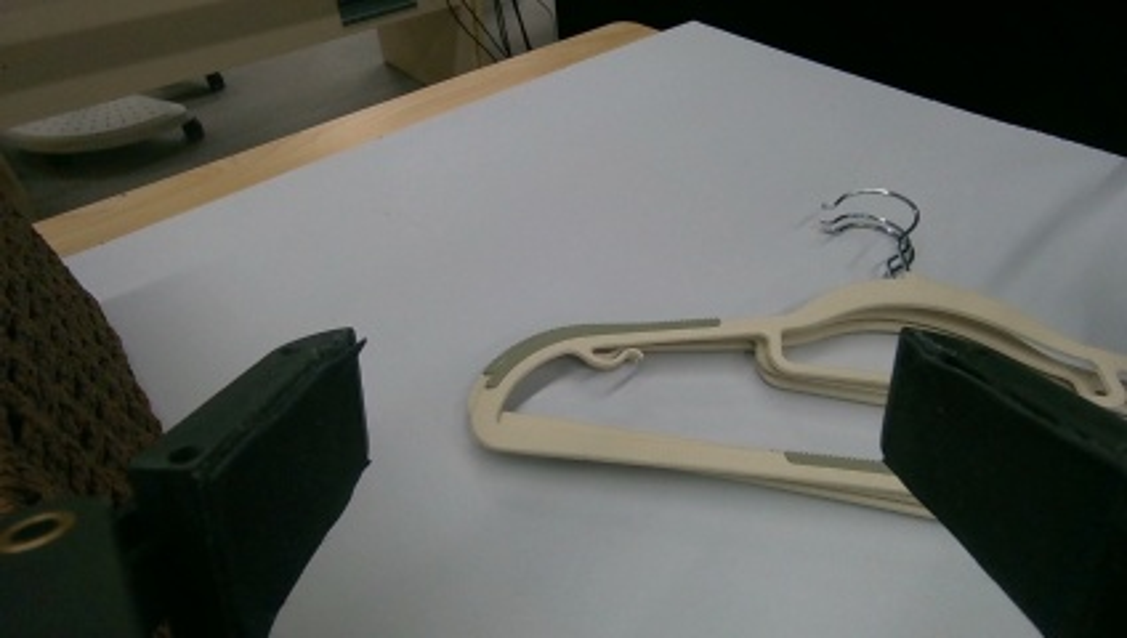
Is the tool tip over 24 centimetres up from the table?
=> no
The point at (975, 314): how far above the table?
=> 1.5 centimetres
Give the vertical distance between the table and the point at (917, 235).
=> 0.0 centimetres
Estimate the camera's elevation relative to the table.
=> 22.6 centimetres
